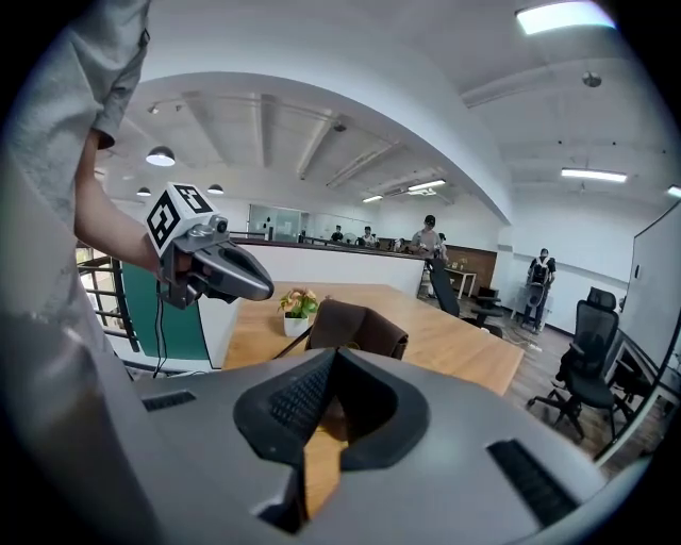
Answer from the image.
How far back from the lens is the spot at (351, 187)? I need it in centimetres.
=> Approximately 599.1cm.
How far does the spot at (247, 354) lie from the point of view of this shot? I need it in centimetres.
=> Roughly 34.0cm.
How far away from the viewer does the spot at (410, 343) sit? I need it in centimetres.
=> Approximately 49.8cm.
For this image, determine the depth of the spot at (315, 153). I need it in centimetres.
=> 424.3cm, roughly.
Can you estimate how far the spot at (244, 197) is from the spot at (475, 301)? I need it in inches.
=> Somewhere around 319.4in.
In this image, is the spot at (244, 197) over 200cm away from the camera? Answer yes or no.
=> Yes
